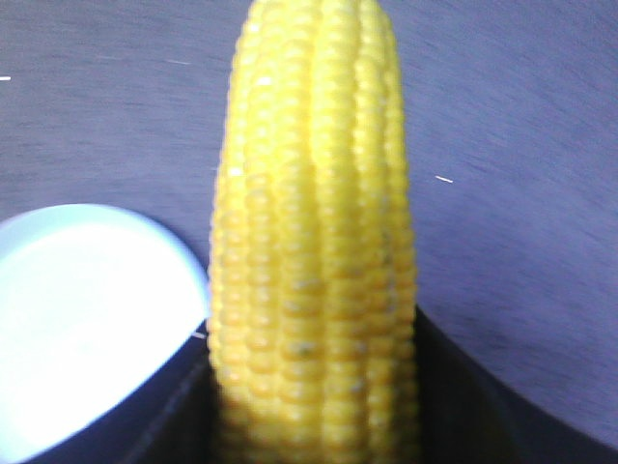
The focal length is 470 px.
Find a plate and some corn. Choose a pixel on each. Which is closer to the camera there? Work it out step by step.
Plate: pixel (103, 294), depth ≈ 32.0 cm
Corn: pixel (314, 271), depth ≈ 8.8 cm
Depths: 8.8 < 32.0
Answer: corn
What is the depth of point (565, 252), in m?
0.325
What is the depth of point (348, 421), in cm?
8.4
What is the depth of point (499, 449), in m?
0.063
